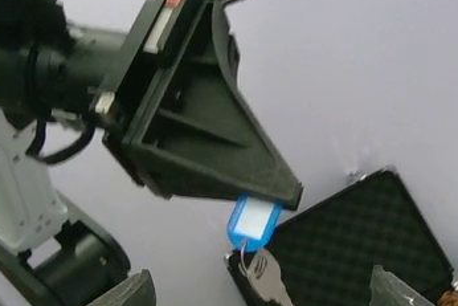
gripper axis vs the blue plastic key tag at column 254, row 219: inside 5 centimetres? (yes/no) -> no
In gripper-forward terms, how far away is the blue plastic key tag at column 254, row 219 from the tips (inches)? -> approx. 3.2 inches
